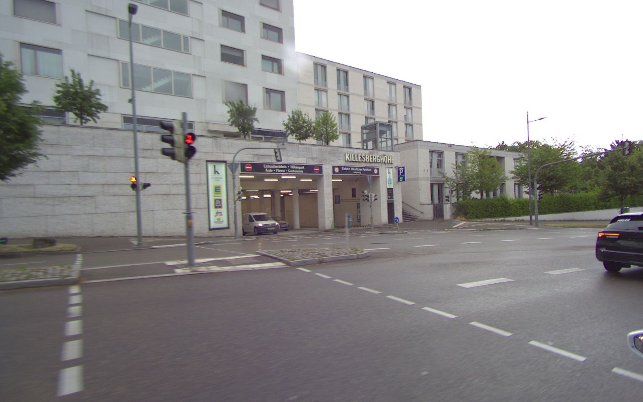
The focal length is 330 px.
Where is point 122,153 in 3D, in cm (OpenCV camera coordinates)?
(-1200, -286, 1960)

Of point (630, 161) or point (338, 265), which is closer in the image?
point (338, 265)

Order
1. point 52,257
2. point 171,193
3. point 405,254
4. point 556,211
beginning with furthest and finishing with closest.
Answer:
1. point 556,211
2. point 171,193
3. point 52,257
4. point 405,254

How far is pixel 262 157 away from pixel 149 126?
8769 millimetres

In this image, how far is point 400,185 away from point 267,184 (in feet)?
50.1

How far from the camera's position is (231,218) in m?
23.6

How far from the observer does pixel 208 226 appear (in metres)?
22.6

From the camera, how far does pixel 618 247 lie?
6419 millimetres

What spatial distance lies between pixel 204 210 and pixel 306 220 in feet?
80.4

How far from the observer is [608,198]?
42597mm

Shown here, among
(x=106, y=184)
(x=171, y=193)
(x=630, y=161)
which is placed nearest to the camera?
(x=106, y=184)

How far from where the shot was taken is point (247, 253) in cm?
1036

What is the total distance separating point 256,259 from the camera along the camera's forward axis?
8396mm

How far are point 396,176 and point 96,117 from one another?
2548 cm

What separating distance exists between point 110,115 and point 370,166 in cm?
2167

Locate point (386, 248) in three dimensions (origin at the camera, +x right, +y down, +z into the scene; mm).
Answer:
(2277, 1570, 11888)

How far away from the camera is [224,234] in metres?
23.2

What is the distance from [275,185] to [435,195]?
61.4 feet

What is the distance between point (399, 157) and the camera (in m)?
38.1

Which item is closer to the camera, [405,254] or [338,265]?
[338,265]

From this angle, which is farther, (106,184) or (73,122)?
(73,122)

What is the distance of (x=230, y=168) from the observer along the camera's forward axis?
20.6 metres

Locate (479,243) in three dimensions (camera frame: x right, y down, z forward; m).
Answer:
(6.63, 1.64, 14.11)
